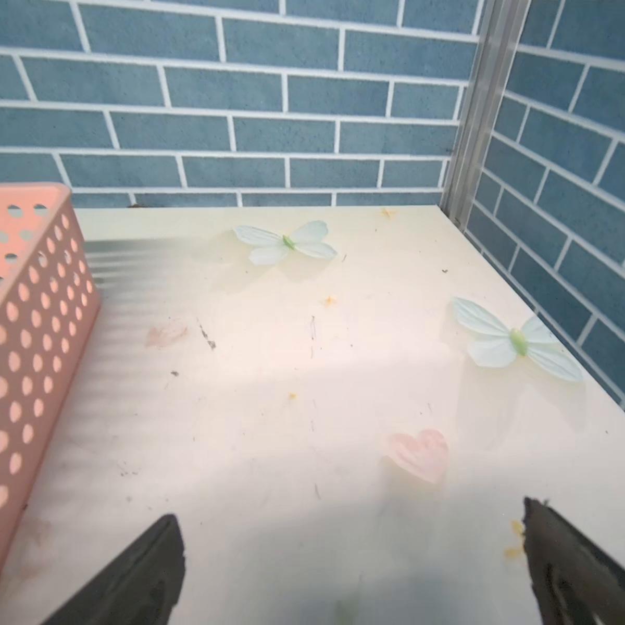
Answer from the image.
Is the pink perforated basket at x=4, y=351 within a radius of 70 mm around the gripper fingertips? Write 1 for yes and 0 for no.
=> 0
